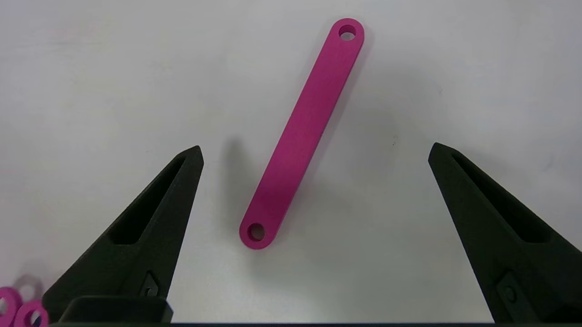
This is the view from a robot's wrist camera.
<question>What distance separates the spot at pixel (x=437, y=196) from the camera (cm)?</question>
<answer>Approximately 14.6 cm</answer>
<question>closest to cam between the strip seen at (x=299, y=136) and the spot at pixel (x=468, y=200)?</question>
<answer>The spot at pixel (x=468, y=200)</answer>
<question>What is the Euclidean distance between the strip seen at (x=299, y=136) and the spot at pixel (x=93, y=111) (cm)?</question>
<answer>Approximately 12.4 cm</answer>
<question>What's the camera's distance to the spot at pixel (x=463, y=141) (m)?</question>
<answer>Approximately 0.148 m</answer>
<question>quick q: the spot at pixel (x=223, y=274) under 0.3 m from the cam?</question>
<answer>Yep</answer>
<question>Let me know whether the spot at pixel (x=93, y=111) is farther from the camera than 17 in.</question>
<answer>Nope</answer>
